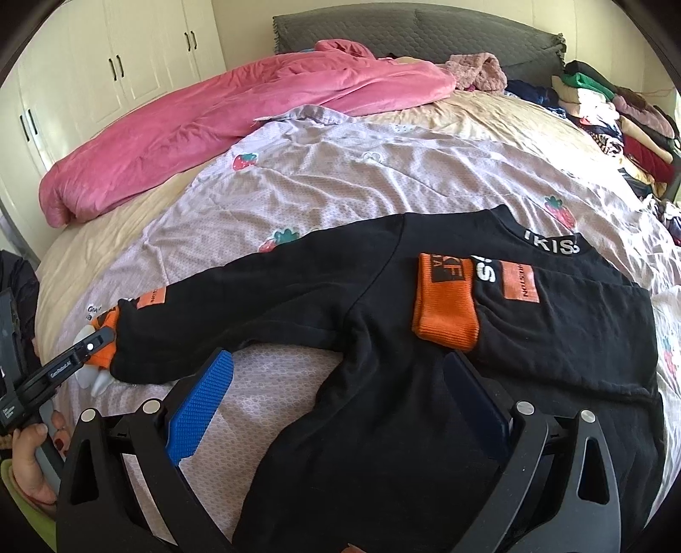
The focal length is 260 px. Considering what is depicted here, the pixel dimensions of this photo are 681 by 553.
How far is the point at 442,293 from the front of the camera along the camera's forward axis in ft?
0.688

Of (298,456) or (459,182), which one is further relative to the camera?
(459,182)

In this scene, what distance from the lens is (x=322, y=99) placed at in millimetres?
607

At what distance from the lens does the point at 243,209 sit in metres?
0.333

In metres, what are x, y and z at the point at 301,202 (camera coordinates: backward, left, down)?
(-0.327, 0.047, -0.100)

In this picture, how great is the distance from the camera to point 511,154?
38.2 centimetres

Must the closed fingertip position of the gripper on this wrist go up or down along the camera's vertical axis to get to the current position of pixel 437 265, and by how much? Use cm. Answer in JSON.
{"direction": "up", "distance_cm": 4.9}

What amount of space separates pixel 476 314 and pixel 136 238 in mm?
502

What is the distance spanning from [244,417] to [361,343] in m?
0.102

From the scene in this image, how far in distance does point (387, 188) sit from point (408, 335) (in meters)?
0.205

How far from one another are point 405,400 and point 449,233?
0.573 ft

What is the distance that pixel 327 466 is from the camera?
130 millimetres

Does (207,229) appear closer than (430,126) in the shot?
Yes

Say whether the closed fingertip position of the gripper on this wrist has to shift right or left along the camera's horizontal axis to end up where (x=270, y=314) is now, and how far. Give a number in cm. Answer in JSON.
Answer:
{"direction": "left", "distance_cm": 5.1}

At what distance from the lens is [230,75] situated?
2.506 ft

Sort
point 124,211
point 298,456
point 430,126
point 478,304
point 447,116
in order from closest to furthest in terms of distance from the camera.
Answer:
point 298,456 < point 478,304 < point 124,211 < point 430,126 < point 447,116

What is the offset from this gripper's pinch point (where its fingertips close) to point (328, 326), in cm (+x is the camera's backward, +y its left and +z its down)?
(-6.0, 0.8, -0.2)

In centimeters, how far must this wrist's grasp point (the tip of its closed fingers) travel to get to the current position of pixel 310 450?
7.2

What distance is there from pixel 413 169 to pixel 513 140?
43.4cm

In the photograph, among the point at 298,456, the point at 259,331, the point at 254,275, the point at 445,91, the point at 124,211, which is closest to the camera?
the point at 298,456

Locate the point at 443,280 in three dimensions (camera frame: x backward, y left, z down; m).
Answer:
(-0.215, -0.091, 0.000)

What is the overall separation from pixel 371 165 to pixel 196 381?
35.3cm

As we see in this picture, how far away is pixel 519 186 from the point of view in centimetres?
31.5

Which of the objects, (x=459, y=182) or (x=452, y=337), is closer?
(x=452, y=337)

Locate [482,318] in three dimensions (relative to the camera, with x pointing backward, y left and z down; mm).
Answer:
(-184, -114, 31)

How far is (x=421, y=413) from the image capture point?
15.3 cm

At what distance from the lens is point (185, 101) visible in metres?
0.693
